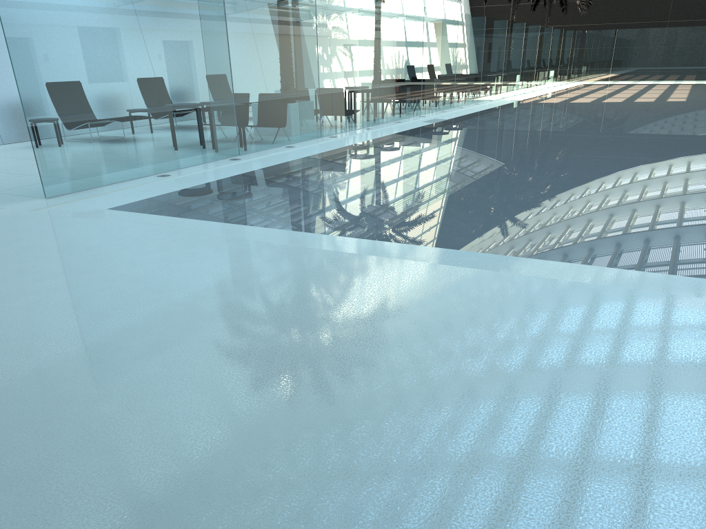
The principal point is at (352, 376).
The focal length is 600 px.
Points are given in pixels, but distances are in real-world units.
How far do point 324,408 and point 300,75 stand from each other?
10.6 meters

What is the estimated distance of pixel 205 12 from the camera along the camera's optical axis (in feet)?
29.9

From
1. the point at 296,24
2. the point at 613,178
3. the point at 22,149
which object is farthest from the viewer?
the point at 22,149

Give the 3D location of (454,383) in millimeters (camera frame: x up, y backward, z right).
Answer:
(-35, -3018, 511)

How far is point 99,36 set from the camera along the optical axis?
7617 mm

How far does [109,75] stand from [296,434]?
7323 millimetres

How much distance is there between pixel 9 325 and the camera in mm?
3810

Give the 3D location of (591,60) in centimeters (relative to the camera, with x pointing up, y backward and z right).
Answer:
(1835, -3487, 1382)

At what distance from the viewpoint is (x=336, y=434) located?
2.63m

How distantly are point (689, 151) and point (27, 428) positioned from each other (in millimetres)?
11064

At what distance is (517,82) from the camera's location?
83.7 ft

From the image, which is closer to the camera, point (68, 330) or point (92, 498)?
point (92, 498)

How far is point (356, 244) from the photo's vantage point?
5423 millimetres

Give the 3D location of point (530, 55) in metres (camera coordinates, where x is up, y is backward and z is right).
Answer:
(14.17, -26.53, 7.83)

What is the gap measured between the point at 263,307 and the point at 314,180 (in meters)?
5.03

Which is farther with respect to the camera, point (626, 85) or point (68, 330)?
point (626, 85)

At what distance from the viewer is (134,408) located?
9.39ft

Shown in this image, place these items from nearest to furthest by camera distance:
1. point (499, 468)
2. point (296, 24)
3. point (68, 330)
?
point (499, 468) → point (68, 330) → point (296, 24)

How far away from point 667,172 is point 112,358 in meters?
8.17

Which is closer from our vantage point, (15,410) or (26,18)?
(15,410)

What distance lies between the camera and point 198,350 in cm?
342

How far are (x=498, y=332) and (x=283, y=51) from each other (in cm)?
960

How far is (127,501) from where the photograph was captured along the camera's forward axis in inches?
88.6
